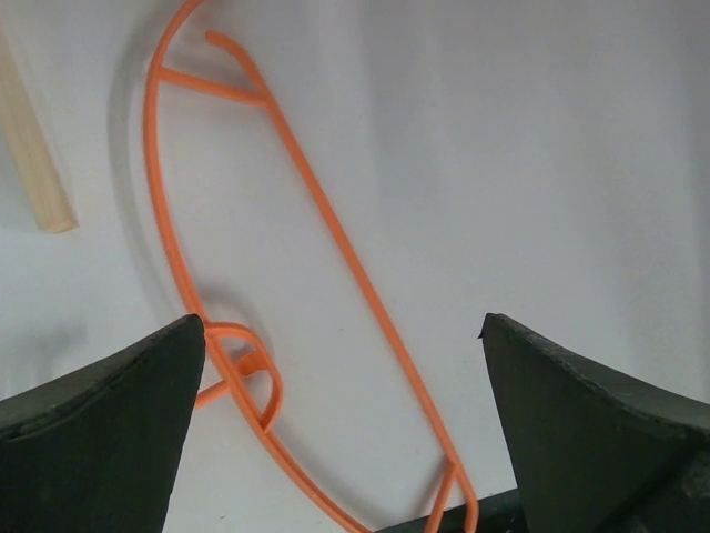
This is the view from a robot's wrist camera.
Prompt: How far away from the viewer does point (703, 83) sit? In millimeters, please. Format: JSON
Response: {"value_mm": 406}

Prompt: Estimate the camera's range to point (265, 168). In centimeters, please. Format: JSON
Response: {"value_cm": 26.9}

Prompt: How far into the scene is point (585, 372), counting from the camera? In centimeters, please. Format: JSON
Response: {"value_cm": 9.6}

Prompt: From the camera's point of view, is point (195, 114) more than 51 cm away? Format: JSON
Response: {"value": false}

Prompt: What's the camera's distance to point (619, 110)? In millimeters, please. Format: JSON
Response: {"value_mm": 369}

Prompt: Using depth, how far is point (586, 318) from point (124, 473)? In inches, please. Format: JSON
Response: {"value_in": 13.1}

